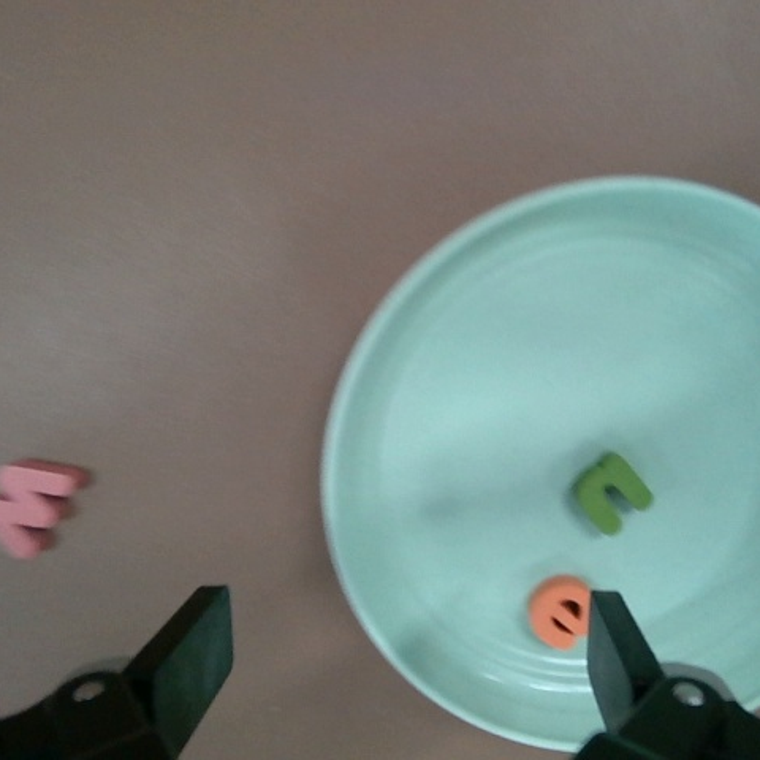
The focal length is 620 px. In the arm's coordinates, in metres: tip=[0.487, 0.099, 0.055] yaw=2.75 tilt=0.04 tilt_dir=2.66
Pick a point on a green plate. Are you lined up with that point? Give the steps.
Green plate: pixel (467, 396)
Spot straight below the gripper: (416, 528)
Offset right in the image ≈ 0.019 m
Offset up in the image ≈ 0.048 m
Image right, in the arm's axes = (cos(yaw), sin(yaw)) = (cos(2.75), sin(2.75)) = (-0.924, 0.382)
Image up, in the arm's axes = (-sin(yaw), cos(yaw)) = (-0.382, -0.924)
Move = offset right * image right + offset up * image up = 0.019 * (-0.924, 0.382) + 0.048 * (-0.382, -0.924) = (-0.036, -0.037) m
Target = tip + move = (0.487, 0.099) + (-0.036, -0.037) = (0.451, 0.062) m
Distance to move = sqrt((-0.036)^2 + (-0.037)^2) = 0.052 m
Lined up (within 0.02 m)? 0.052 >= 0.02, so no
